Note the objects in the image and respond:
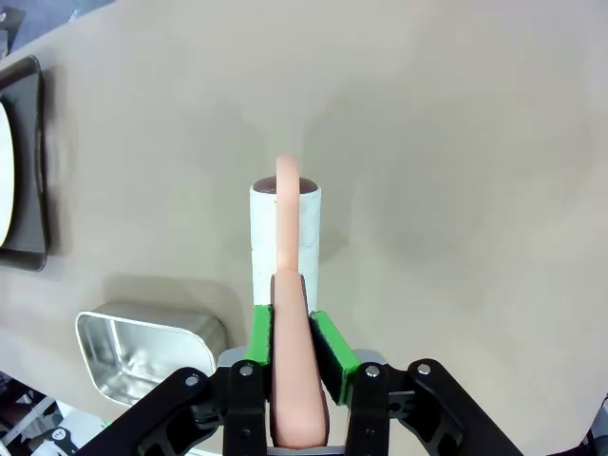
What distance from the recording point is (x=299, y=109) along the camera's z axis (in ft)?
0.96

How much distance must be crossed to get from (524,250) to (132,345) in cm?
46.9

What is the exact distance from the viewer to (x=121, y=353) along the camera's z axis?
0.39 metres

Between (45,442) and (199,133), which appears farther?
(45,442)

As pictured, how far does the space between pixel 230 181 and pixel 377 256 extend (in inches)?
6.10

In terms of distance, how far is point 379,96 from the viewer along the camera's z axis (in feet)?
0.91

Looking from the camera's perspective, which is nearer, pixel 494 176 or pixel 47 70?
pixel 494 176

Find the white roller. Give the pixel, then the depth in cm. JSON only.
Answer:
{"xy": [263, 242], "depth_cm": 19.3}

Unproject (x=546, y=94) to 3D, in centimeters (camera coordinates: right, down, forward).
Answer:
(22.7, -13.1, 24.8)

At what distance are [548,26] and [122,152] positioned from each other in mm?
462

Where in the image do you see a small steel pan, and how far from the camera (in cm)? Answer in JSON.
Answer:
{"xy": [147, 347], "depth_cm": 38.8}

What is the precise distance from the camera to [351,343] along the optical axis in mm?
339

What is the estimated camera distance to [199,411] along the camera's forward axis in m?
0.09

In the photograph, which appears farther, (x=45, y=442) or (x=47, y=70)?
(x=45, y=442)

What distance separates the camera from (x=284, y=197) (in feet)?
0.56

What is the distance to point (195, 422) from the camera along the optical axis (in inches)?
3.67

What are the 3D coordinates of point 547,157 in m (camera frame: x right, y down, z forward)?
(0.228, -0.072, 0.263)

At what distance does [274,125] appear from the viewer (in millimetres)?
299

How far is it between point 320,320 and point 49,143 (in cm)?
42.2
